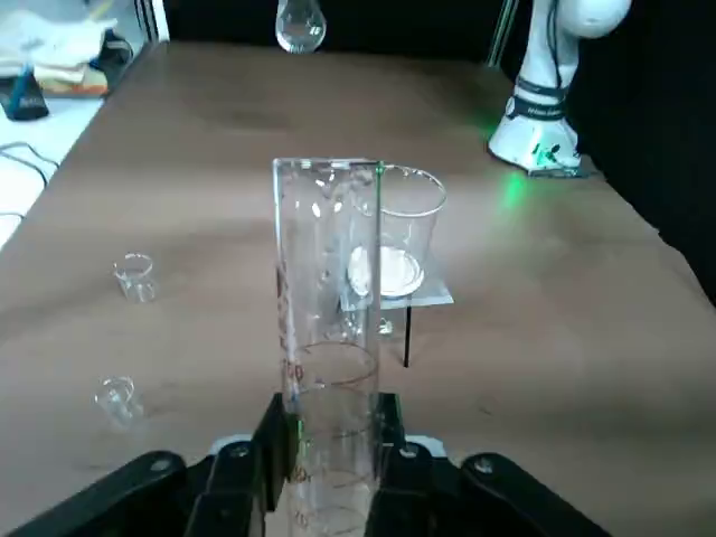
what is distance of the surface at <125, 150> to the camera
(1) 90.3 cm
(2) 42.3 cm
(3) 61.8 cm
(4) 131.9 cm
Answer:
(1) 90.3 cm
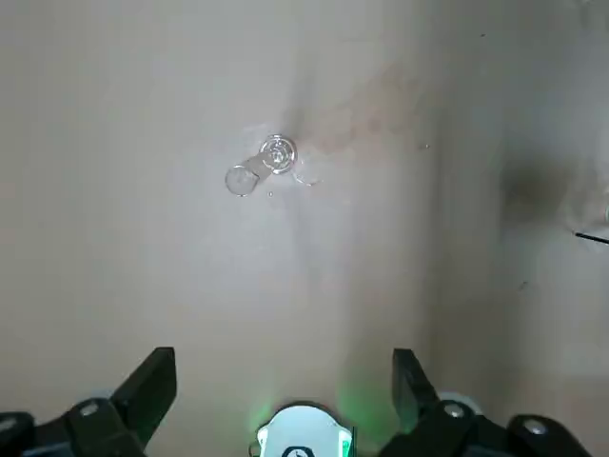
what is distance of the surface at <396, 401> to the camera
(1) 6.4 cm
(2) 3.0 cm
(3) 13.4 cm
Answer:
(3) 13.4 cm
